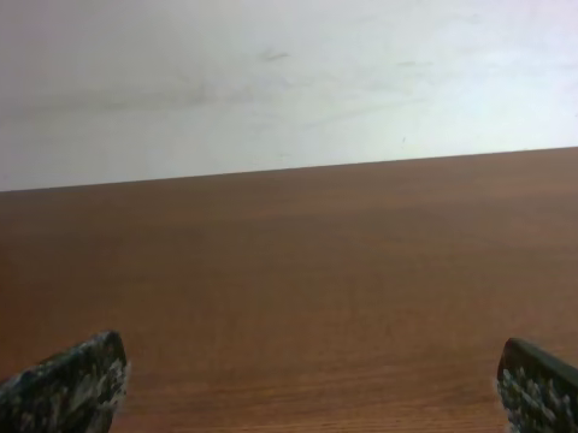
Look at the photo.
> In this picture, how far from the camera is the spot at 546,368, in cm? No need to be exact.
7 cm
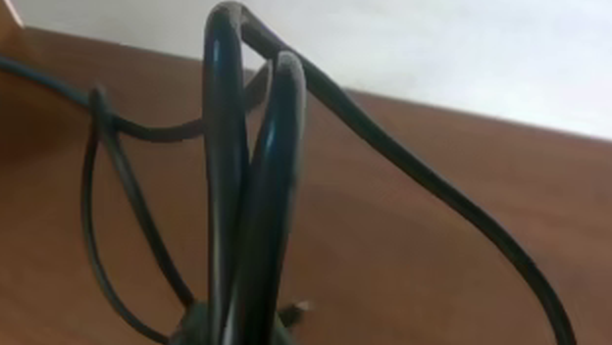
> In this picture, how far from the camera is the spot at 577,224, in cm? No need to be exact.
57 cm
